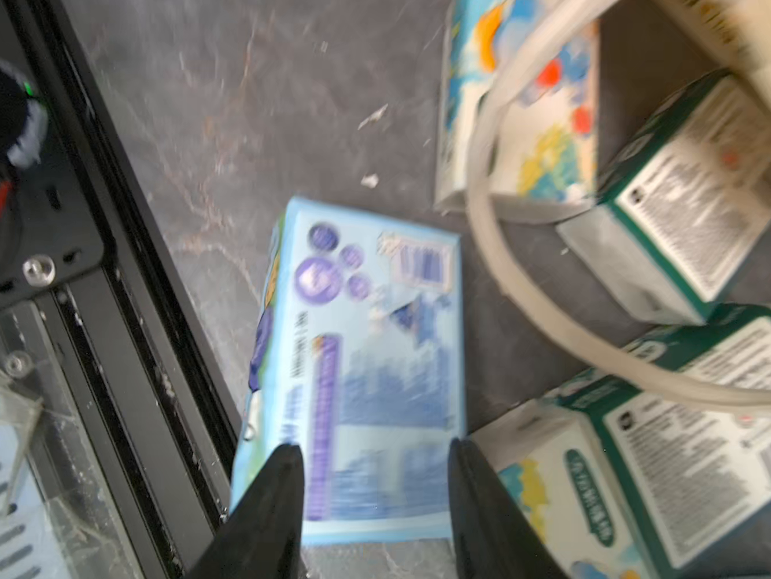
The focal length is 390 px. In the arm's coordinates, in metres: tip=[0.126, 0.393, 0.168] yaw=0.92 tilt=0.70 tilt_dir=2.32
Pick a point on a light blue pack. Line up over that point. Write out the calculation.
Light blue pack: pixel (357, 360)
Going straight down, the gripper lands at: (350, 400)
Gap right in the picture ≈ 0.003 m
Gap up in the picture ≈ 0.017 m
Picture right, in the arm's axes = (cos(yaw), sin(yaw)) = (cos(0.92), sin(0.92)) = (0.606, 0.796)
Picture up, in the arm's axes = (-sin(yaw), cos(yaw)) = (-0.796, 0.606)
Move = gap right × picture right + gap up × picture up = 0.003 × (0.606, 0.796) + 0.017 × (-0.796, 0.606) = (-0.012, 0.013) m
New position = tip + move = (0.126, 0.393) + (-0.012, 0.013) = (0.114, 0.406) m
Length of the move = √((-0.012)² + 0.013²) = 0.018 m
Lined up before the move (within 0.02 m)? 0.018 < 0.02, so yes
